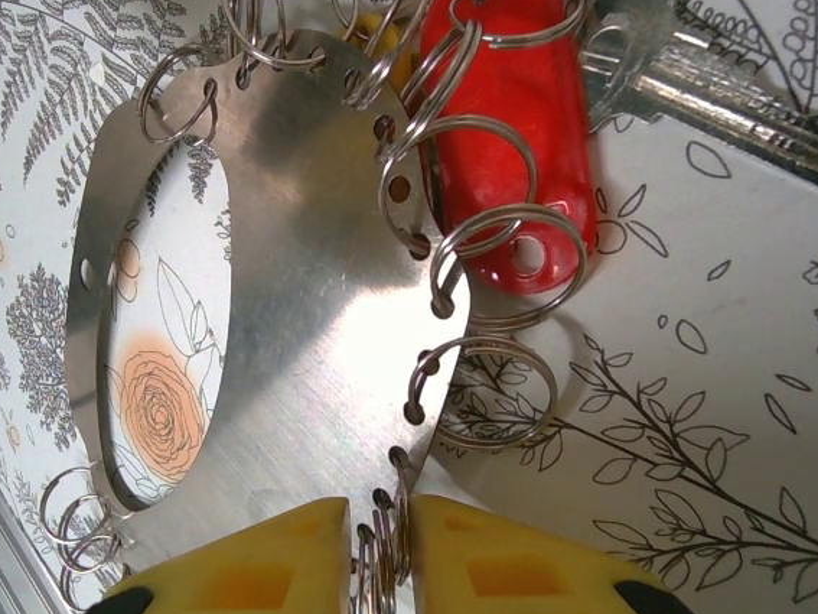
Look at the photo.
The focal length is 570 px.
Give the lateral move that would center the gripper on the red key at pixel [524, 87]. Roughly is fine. Right: 2cm
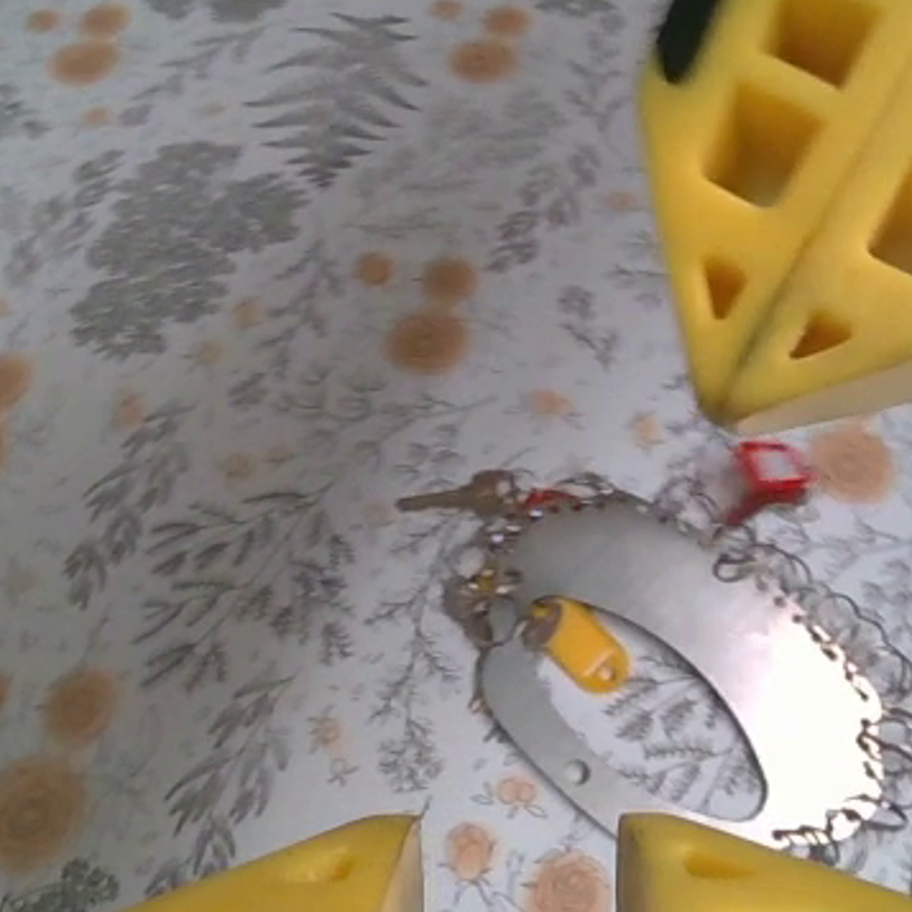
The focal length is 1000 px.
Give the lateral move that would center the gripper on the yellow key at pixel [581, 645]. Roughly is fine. Right: 3cm
